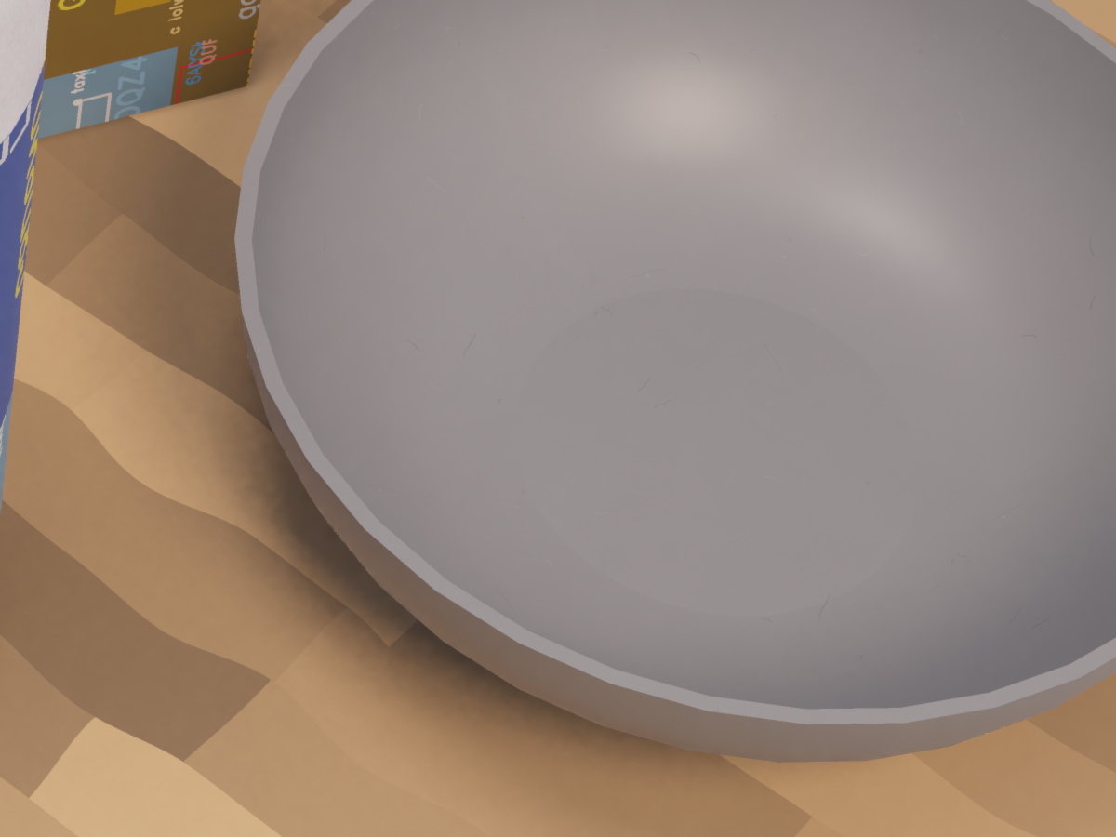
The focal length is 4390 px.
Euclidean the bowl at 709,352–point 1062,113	0.081 meters
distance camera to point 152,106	0.841 meters
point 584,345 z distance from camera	0.818 meters
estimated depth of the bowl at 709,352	0.822 meters
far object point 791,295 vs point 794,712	Point 791,295
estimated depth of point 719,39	0.840 meters
